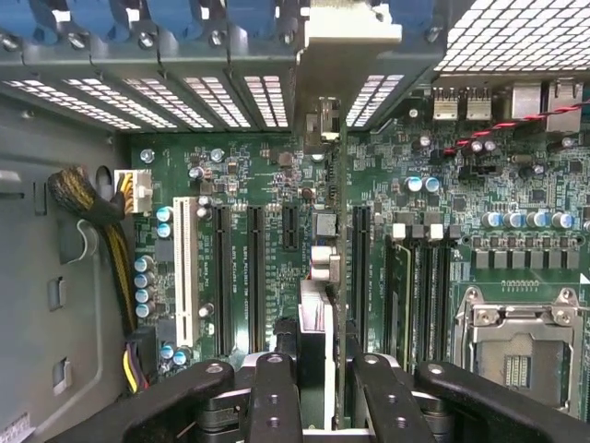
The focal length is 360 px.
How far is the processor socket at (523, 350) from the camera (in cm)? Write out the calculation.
Actual size ≈ 7.7 cm
Endpoints: (454, 347), (582, 353)
Size in pixels = sqrt((582 - 454)^2 + (353 - 347)^2) = 128 px
Distance from the camera = focal length * actual size / size in pixels = 360 * 7.7 / 128 = 21.7 cm
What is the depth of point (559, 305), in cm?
21.0
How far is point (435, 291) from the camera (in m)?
0.214
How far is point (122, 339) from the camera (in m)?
0.216
